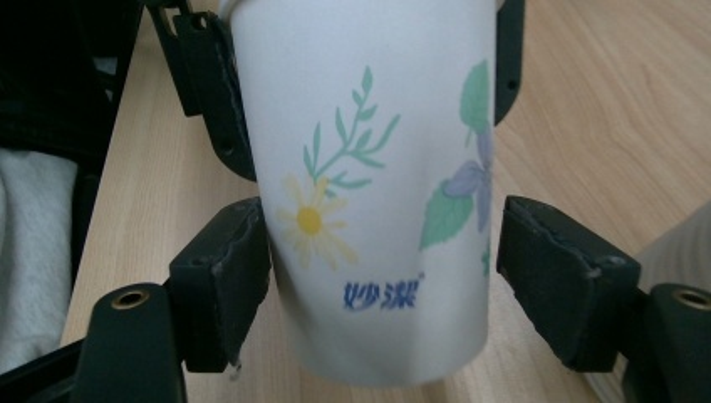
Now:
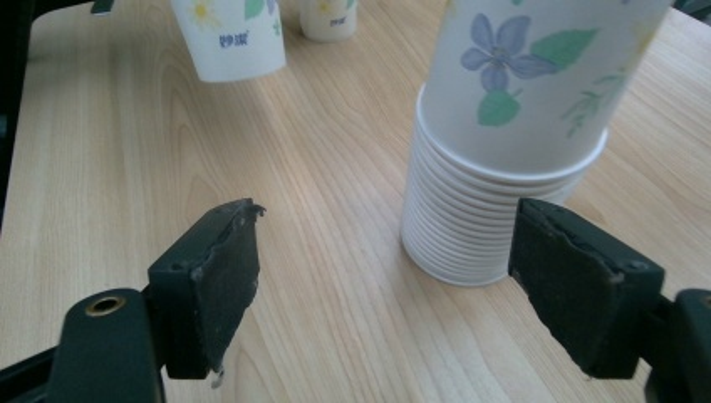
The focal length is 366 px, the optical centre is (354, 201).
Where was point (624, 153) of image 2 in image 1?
out of view
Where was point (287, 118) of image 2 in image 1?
hidden
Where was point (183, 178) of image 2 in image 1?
hidden
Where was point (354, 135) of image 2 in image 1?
[510, 166]
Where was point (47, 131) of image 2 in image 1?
[150, 105]
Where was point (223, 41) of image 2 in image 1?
moved
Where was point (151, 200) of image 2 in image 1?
hidden
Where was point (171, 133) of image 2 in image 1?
hidden
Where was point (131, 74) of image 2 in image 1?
hidden
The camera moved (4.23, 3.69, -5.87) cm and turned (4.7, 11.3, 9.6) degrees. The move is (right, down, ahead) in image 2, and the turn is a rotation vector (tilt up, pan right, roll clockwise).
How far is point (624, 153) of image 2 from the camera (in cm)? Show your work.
Same point in image 1: out of view, so can't triangulate
Depth ≈ 25.2 cm
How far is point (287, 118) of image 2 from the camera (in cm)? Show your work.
Same point in image 1: hidden, so can't triangulate
Depth ≈ 28.7 cm
